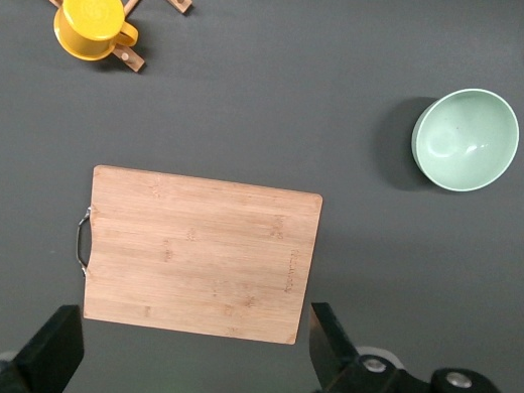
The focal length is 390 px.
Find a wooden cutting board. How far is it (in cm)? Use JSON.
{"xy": [197, 255], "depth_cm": 57.5}
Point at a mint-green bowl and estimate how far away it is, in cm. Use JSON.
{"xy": [466, 134], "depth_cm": 54.4}
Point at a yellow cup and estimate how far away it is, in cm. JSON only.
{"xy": [90, 25], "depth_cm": 43.1}
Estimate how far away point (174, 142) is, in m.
0.56
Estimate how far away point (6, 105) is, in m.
0.55
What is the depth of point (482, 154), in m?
0.53
